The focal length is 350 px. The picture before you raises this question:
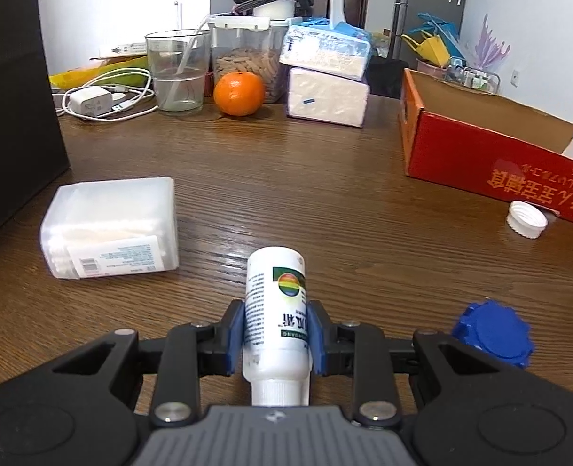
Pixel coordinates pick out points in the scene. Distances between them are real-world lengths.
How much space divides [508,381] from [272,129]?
1.230 feet

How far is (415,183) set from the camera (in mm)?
325

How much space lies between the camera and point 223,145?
1.169 feet

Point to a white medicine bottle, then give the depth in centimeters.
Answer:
[277,309], 13.5 centimeters

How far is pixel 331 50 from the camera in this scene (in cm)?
37.0

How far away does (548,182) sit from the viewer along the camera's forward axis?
0.941 ft

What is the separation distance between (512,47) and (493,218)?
6.271 feet

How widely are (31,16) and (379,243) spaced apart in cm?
34.7

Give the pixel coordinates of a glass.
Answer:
(178,71)

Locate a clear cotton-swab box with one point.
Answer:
(112, 234)

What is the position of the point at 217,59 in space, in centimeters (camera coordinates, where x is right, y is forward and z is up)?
(-9.6, 44.6, 24.4)

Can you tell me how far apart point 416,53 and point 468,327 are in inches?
111.48

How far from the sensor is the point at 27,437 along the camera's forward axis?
0.04 m

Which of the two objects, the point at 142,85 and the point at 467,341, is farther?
the point at 142,85

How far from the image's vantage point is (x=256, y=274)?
15.0 cm

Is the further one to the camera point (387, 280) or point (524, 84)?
point (524, 84)

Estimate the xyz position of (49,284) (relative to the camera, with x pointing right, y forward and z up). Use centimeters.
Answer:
(-15.4, 19.0, -3.5)

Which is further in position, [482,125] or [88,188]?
[482,125]

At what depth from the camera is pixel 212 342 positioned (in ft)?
0.34

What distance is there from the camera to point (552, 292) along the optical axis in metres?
0.22
